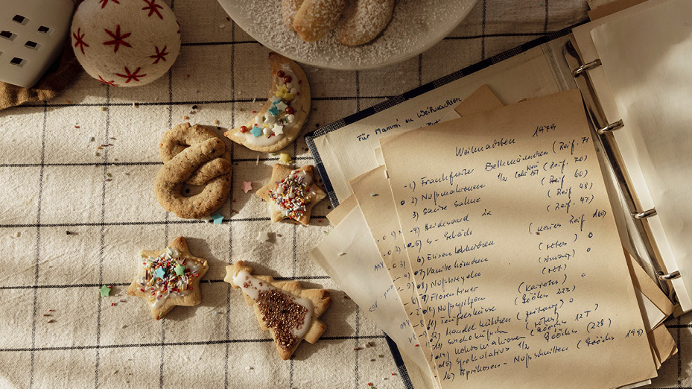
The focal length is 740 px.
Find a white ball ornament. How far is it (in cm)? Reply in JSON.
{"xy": [125, 36], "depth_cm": 44.0}
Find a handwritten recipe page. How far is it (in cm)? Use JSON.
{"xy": [517, 260], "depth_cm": 47.1}
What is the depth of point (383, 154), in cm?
46.8
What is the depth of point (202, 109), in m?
0.486
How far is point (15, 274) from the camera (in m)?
0.484
